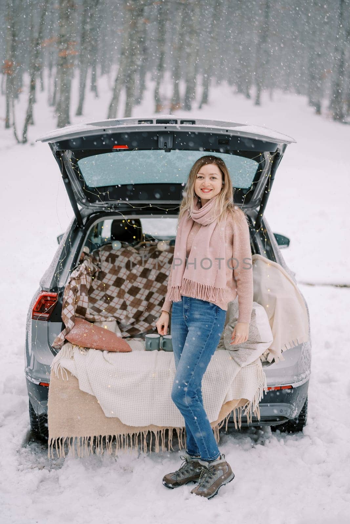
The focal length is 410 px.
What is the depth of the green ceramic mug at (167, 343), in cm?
295.3
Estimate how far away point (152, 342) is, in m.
2.98
